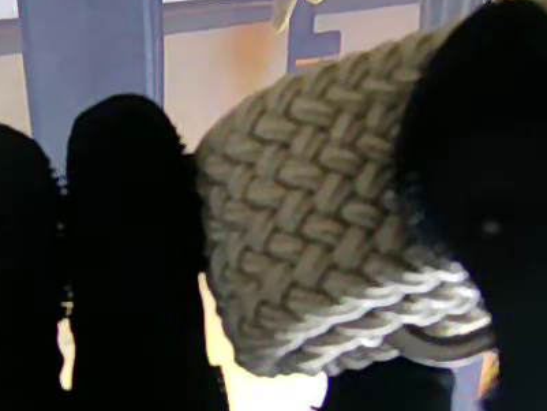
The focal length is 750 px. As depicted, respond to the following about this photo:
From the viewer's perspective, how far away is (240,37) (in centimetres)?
47.3

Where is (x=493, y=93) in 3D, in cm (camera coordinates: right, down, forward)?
(2.1, -1.1, 8.3)

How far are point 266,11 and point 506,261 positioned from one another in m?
0.432

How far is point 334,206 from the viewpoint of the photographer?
94mm

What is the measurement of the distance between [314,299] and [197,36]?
0.375 metres

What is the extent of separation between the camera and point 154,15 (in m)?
0.423

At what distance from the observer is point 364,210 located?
0.306 feet

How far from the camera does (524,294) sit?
6.9cm

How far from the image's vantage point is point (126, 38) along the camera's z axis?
413 millimetres

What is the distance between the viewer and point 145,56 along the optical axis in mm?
425

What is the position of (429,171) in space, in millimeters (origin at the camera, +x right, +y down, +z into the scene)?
(15, -3, 84)

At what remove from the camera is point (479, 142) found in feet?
0.261

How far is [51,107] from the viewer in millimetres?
389

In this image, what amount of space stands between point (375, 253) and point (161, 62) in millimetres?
360

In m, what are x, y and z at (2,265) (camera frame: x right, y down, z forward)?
(-0.037, 0.008, 0.097)
